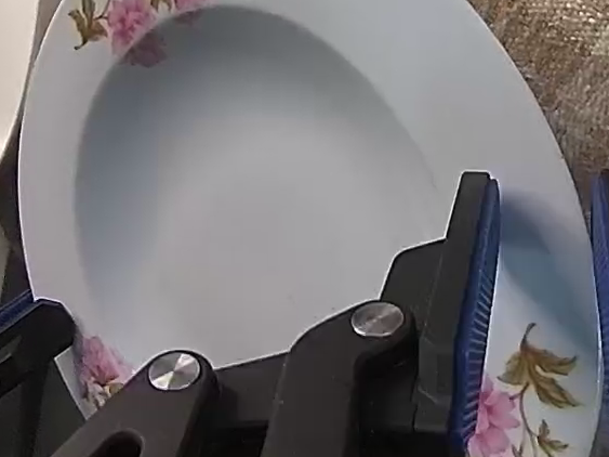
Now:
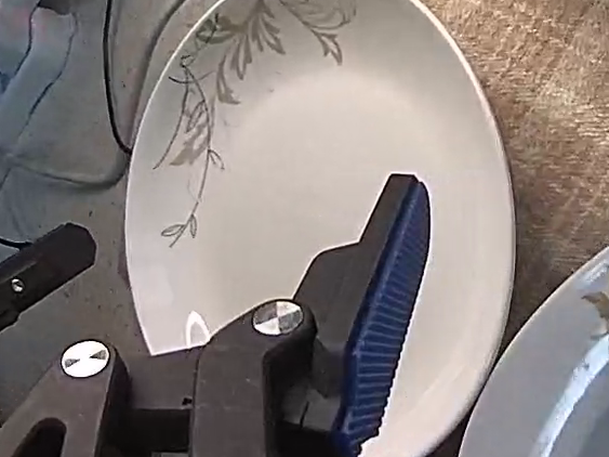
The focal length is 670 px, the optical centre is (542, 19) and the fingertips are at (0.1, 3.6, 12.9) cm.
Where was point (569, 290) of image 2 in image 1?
[63, 11]
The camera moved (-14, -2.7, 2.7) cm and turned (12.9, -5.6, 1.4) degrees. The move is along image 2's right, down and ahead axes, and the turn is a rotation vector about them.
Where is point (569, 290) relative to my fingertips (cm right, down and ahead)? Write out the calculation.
Same point in image 1: (63, 11)
Lens distortion: too large to triangulate
Depth by eye ≈ 15.5 cm
Right of the camera ≈ 0.7 cm
Down from the camera ≈ 6.7 cm
Offset = (right, down, depth) - fingertips = (0.7, 6.7, 15.5) - (0.1, 3.6, 12.9) = (0.6, 3.1, 2.6) cm
Would closing now pinch that exact spot? no
